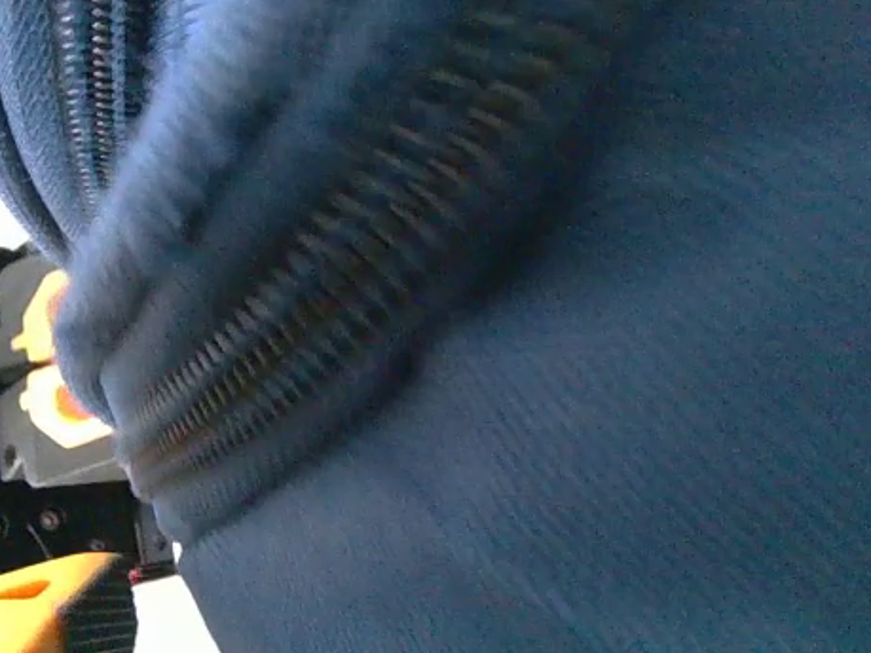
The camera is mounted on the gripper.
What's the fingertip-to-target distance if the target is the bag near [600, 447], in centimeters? approx. 4.6 cm
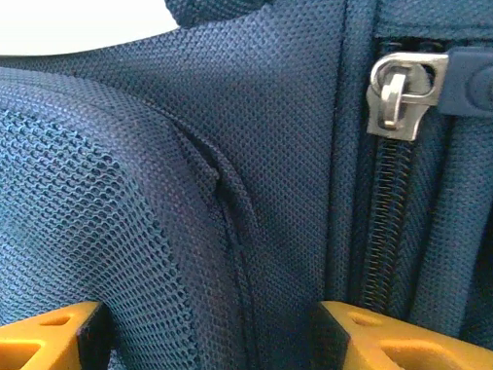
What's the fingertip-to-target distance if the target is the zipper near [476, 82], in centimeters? approx. 7.3 cm
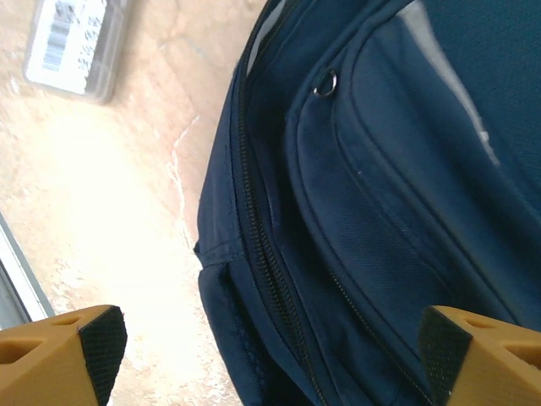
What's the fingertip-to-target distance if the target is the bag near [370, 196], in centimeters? approx. 7.1 cm
